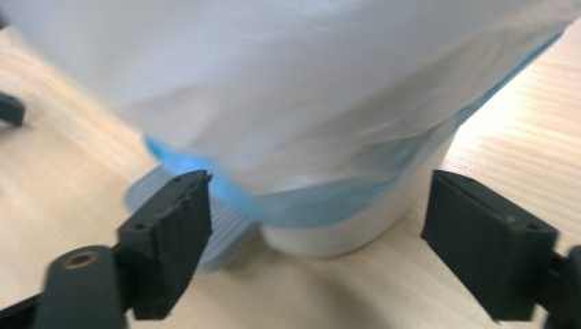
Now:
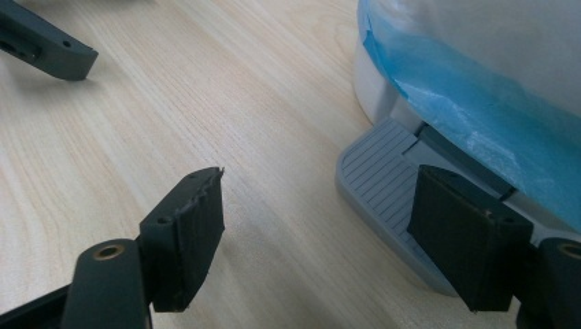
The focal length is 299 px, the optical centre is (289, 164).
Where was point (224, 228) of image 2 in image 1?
on the gripper
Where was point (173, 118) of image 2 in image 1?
[38, 207]
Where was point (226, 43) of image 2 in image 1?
[90, 139]
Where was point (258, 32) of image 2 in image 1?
[116, 125]
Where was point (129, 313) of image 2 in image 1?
on the gripper
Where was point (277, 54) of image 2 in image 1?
[129, 138]
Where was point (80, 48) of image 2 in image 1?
moved
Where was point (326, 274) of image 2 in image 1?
hidden
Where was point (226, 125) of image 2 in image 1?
[81, 202]
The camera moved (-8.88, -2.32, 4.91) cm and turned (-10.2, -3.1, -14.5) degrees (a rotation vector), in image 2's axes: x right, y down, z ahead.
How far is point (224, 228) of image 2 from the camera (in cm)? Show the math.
In image 1: it moves with the camera, so can't triangulate
Depth ~ 11.1 cm
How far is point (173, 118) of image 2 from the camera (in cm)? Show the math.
In image 1: (38, 207)
Lens distortion: small
Corrected for the turn = (38, 207) rotated by (10.2, 3.1, 14.5) degrees = (66, 93)
Shift in x = 66 - 173 = -107 px
Pixels from centre = 66 - 289 = -223 px
Depth = (focal length * move right - pixels from centre * move ahead) / shift = (299 * (-8.88) - (-223) * 4.91) / (-107) = (-2655.12 - (-1094.93)) / (-107) = -1560.19 / (-107) = 14.6 cm
